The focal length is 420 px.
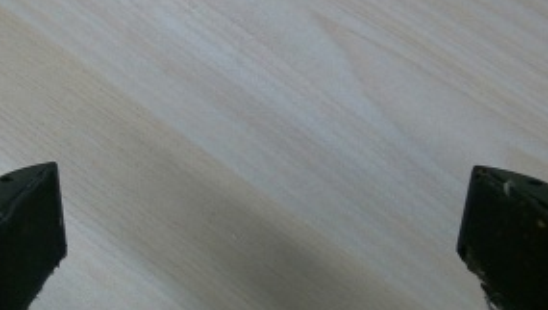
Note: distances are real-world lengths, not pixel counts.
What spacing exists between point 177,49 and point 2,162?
0.078m

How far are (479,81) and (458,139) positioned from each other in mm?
25

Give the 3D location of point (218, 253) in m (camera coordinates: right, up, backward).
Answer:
(-0.020, -0.034, -0.146)

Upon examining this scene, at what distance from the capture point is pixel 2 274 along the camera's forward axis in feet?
0.213

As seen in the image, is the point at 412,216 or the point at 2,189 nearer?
the point at 2,189

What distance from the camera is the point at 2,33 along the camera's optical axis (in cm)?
15.3

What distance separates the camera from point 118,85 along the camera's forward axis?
154mm

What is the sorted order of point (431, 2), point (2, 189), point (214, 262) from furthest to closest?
point (431, 2) → point (214, 262) → point (2, 189)

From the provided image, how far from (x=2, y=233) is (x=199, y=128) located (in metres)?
0.094

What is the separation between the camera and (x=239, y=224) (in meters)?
0.148

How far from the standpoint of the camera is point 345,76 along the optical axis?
0.164m

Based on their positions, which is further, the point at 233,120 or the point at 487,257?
the point at 233,120

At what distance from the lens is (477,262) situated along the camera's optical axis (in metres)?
0.092

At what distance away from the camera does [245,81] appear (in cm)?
15.9

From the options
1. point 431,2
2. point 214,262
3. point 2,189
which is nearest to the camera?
point 2,189

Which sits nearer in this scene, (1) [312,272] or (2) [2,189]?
(2) [2,189]

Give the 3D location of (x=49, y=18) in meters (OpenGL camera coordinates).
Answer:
(-0.090, 0.055, -0.156)

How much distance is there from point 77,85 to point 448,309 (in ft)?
0.511

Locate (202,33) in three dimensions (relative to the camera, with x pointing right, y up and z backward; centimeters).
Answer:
(-2.8, 4.8, -16.2)

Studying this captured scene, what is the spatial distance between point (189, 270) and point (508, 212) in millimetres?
99

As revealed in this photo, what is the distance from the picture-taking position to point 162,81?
0.156 meters

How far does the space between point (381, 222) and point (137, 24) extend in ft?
0.390

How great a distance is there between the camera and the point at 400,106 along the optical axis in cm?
16.4
